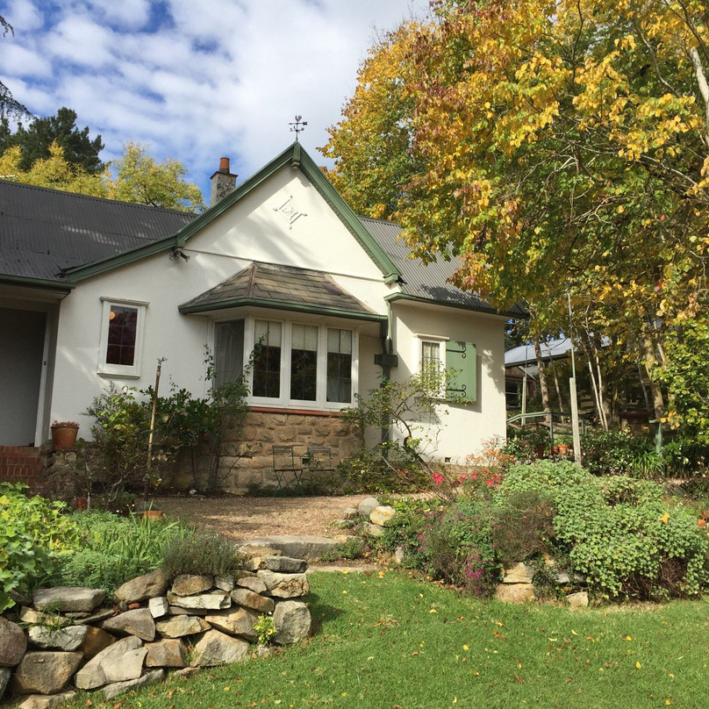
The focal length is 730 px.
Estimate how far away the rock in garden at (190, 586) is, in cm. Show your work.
Opposite edges: (171, 585), (213, 585)
Real size ≈ 28.8 cm
Size in the image = 213 - 171 = 42 px
Depth = focal length * real size / size in the image = 730 * 28.8 / 42 = 500.6 cm
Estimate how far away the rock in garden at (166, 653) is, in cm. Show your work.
Opposite edges: (147, 653), (187, 652)
Real size ≈ 26.2 cm
Size in the image = sqrt((187 - 147)^2 + (653 - 652)^2) = 40 px
Depth = focal length * real size / size in the image = 730 * 26.2 / 40 = 478.1 cm
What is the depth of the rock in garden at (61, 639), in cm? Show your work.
Opposite edges: (28, 638), (85, 638)
Real size ≈ 34.8 cm
Size in the image = 85 - 28 = 57 px
Depth = focal length * real size / size in the image = 730 * 34.8 / 57 = 445.7 cm
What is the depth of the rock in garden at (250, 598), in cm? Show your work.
Opposite edges: (231, 592), (274, 609)
Real size ≈ 33.1 cm
Size in the image = sqrt((274 - 231)^2 + (609 - 592)^2) = 46 px
Depth = focal length * real size / size in the image = 730 * 33.1 / 46 = 525.3 cm
